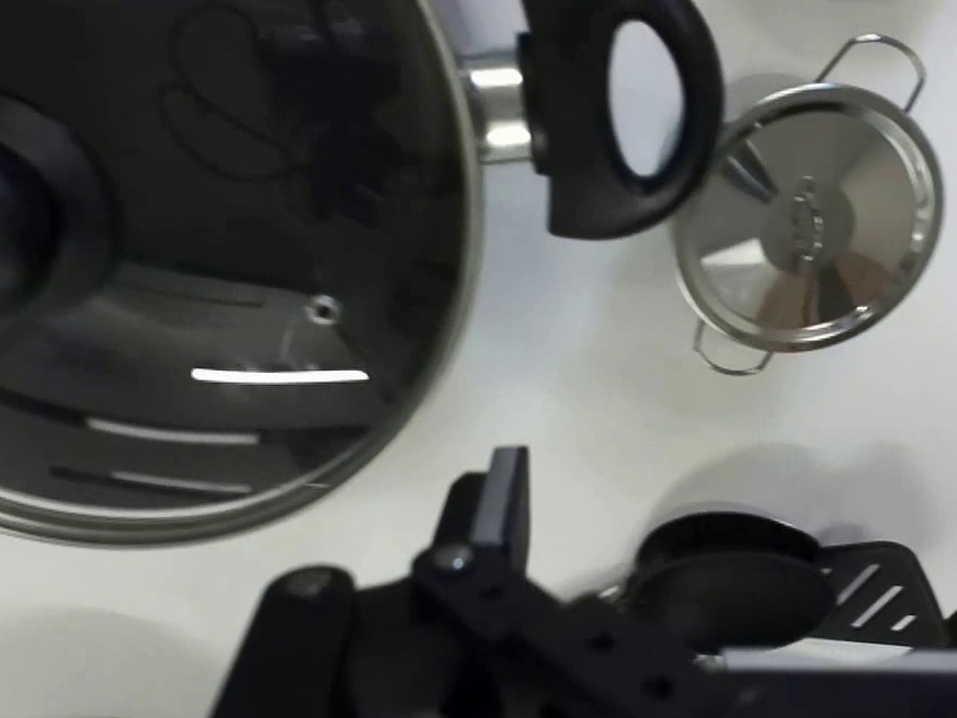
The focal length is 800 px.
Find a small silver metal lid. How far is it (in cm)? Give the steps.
Position in the image: (806, 229)
Edges: (688, 299), (925, 139)
Size in pixels = sqrt((925 - 688)**2 + (299 - 139)**2) = 286 px
Real size ~ 10.6 cm
Depth = focal length * real size / size in pixels = 800 * 10.6 / 286 = 29.7 cm
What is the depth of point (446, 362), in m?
0.26
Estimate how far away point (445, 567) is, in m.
0.11
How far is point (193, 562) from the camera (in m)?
0.44
